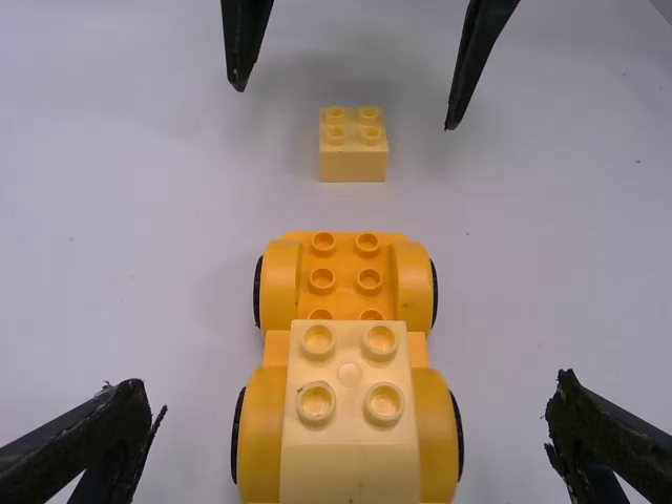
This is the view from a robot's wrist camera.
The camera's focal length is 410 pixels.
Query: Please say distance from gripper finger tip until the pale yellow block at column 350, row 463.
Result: Around 1.3 centimeters.
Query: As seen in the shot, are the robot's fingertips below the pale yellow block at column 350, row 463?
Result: No.
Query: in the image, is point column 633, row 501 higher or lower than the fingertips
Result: Lower.
